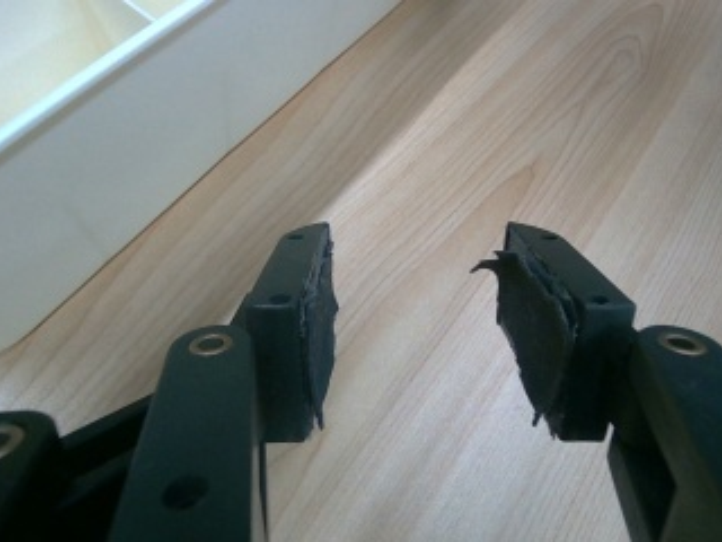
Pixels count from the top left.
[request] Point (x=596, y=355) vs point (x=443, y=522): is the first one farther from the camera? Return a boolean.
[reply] False
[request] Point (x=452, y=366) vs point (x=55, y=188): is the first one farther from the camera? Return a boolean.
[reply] True
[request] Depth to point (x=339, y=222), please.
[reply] About 18.9 cm
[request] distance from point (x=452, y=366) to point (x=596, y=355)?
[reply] About 11.2 cm
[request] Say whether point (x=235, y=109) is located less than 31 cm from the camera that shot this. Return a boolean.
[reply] True
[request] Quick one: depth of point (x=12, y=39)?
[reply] About 15.7 cm
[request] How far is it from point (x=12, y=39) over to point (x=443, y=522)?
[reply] About 20.4 cm
